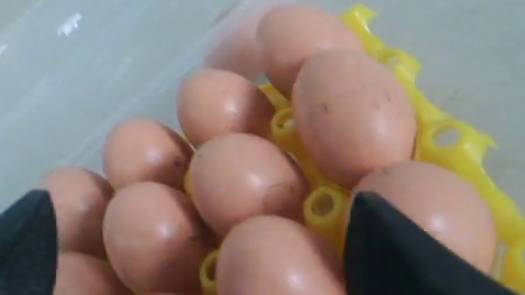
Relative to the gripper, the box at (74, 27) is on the left.
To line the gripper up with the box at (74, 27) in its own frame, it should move 12.3 cm left and 6.5 cm down.
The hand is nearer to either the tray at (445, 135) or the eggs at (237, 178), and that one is the eggs.
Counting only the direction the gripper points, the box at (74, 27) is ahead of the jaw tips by 42.4 cm.
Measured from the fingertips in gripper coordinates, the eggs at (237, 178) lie 1.3 cm right, 3.6 cm down and 8.3 cm forward.
